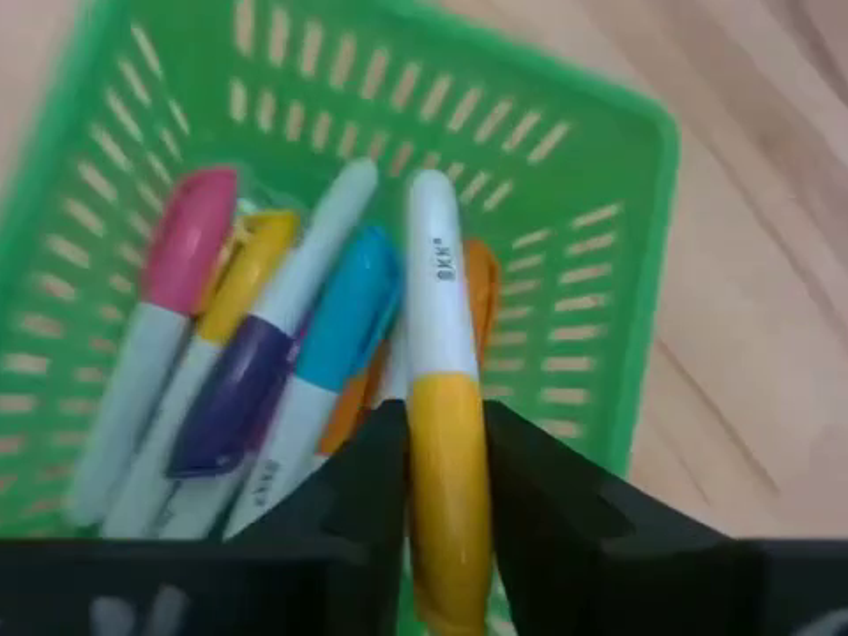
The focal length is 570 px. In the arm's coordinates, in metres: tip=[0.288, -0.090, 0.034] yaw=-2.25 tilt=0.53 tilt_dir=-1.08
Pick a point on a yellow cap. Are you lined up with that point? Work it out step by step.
Yellow cap: pixel (442, 424)
Where the gripper would land: (443, 417)
Error right in the image ≈ -0.006 m
Error up in the image ≈ 0.000 m
Image right, in the arm's axes = (cos(yaw), sin(yaw)) = (cos(-2.25), sin(-2.25)) = (-0.628, -0.778)
Image up, in the arm's axes = (-sin(yaw), cos(yaw)) = (0.778, -0.628)
Move = error right × image right + error up × image up = -0.006 × (-0.628, -0.778) + 0.000 × (0.778, -0.628) = (0.004, 0.005) m
Goal = tip + move = (0.288, -0.090) + (0.004, 0.005) = (0.292, -0.085) m
Distance to move = √(0.004² + 0.005²) = 0.006 m
Lined up (within 0.02 m)? 0.006 < 0.02, so yes
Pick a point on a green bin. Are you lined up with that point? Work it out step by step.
Green bin: pixel (562, 211)
Where the gripper would land: (443, 417)
Error right in the image ≈ 0.035 m
Error up in the image ≈ 0.049 m
Image right, in the arm's axes = (cos(yaw), sin(yaw)) = (cos(-2.25), sin(-2.25)) = (-0.628, -0.778)
Image up, in the arm's axes = (-sin(yaw), cos(yaw)) = (0.778, -0.628)
Move = error right × image right + error up × image up = 0.035 × (-0.628, -0.778) + 0.049 × (0.778, -0.628) = (0.016, -0.058) m
Goal = tip + move = (0.288, -0.090) + (0.016, -0.058) = (0.304, -0.148) m
Distance to move = √(0.016² + (-0.058)²) = 0.060 m
Lined up (within 0.02 m)? 0.060 ≥ 0.02, so no
